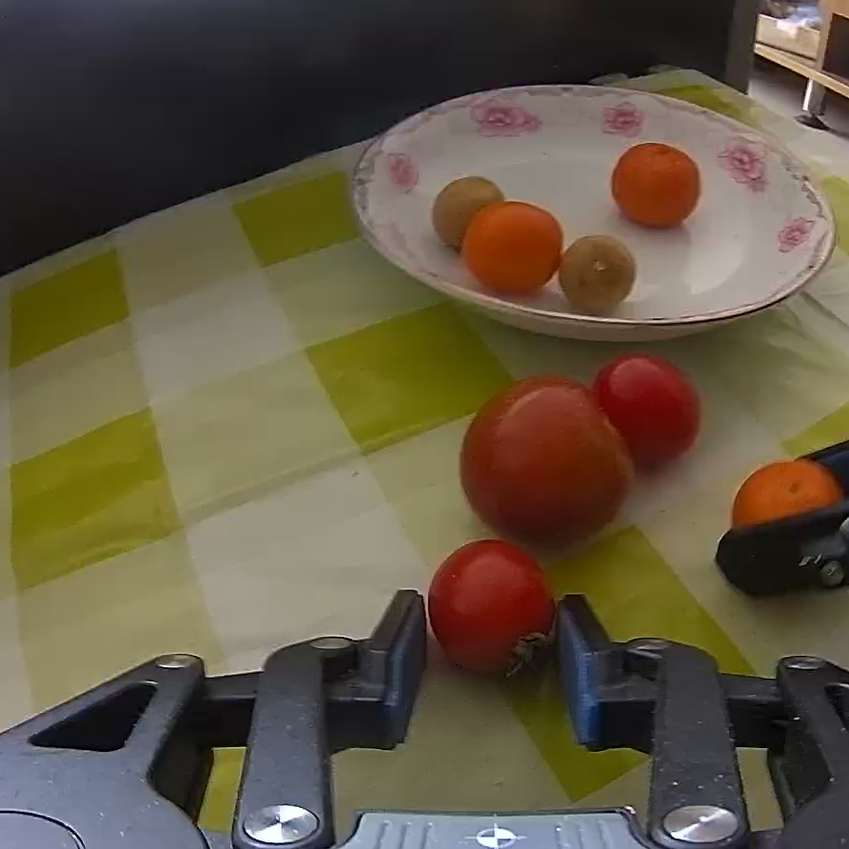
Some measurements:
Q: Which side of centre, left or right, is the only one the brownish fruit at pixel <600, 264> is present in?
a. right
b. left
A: a. right
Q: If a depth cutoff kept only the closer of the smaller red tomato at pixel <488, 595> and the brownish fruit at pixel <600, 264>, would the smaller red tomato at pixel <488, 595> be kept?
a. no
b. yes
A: b. yes
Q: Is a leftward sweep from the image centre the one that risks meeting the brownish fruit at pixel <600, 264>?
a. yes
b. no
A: b. no
